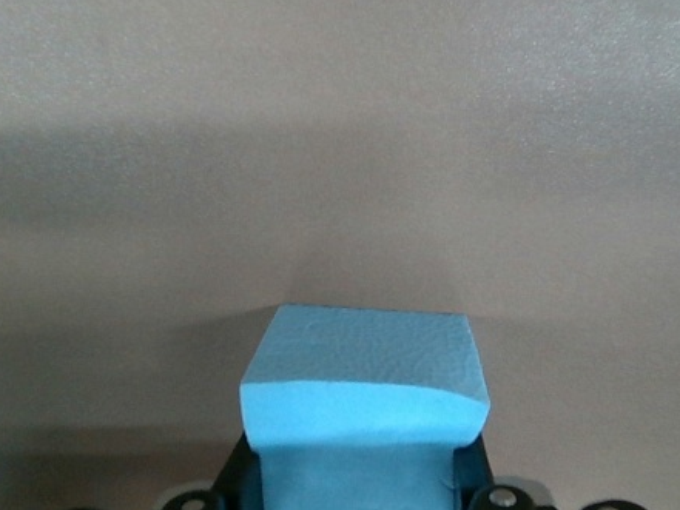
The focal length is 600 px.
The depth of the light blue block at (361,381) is 5.4 inches.
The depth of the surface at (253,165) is 7.2 inches.
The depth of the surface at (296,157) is 7.2 inches.
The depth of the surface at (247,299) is 7.6 inches.
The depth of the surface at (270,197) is 7.3 inches.
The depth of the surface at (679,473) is 7.7 inches.
